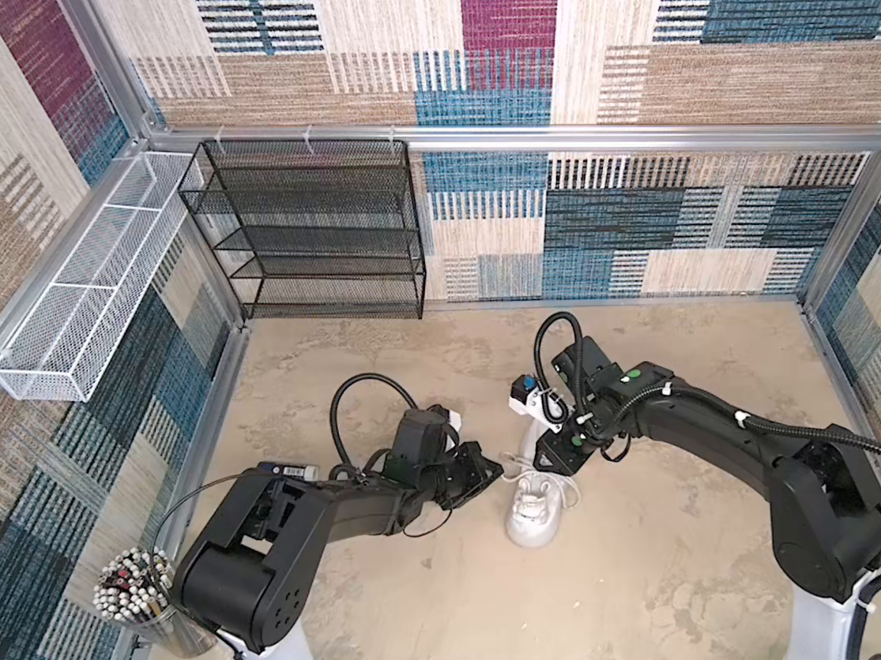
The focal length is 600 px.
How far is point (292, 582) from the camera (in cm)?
49.0
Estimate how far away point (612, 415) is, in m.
0.68
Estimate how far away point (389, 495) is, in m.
0.68
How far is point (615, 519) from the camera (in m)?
0.93
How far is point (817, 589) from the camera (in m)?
0.53
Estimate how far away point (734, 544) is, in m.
0.90
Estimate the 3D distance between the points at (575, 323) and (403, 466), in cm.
28.7
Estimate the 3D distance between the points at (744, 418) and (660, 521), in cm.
41.6
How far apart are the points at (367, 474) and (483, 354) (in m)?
0.46
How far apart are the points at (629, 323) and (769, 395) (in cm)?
29.1
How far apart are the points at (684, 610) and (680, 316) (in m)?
0.58
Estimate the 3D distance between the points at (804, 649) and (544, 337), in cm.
46.9
